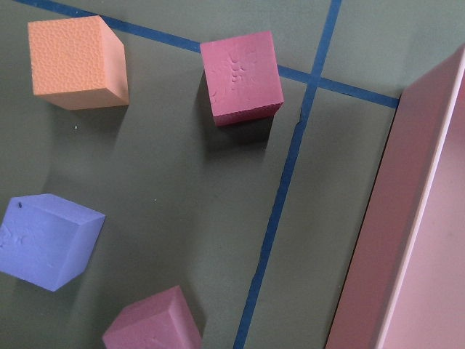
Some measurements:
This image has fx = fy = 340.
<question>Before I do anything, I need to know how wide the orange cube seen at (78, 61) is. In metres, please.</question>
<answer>0.081 metres</answer>
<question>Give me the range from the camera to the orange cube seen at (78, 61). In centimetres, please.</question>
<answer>27.4 centimetres</answer>
